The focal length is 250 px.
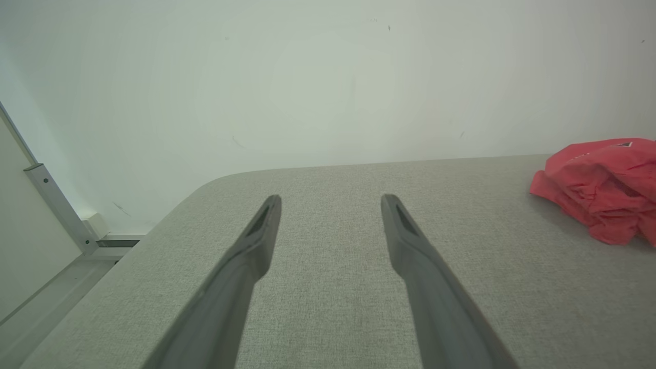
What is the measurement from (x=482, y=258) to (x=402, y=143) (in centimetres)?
43.9

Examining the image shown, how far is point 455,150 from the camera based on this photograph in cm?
63.9

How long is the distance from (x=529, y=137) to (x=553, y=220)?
0.442 meters

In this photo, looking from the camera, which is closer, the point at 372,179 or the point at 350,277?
the point at 350,277

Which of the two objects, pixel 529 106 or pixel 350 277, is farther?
pixel 529 106

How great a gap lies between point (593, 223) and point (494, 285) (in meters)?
0.152

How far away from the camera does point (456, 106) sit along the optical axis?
0.589m

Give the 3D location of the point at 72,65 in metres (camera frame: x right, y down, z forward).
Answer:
(-0.650, -0.331, 0.592)

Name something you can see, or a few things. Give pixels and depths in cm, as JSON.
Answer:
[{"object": "metal rail", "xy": [57, 205], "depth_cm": 68.0}]

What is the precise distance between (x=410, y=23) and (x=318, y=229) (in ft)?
1.625

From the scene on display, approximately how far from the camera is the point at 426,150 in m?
0.644

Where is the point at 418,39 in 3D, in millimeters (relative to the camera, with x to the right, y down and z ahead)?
(197, -340, 530)

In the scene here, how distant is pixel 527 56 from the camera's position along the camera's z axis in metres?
0.527

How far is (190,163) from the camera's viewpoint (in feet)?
2.307

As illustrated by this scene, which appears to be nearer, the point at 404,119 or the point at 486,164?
the point at 486,164

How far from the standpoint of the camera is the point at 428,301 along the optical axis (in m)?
0.068

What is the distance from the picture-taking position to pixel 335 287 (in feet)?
0.794

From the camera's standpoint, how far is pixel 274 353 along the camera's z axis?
7.91 inches
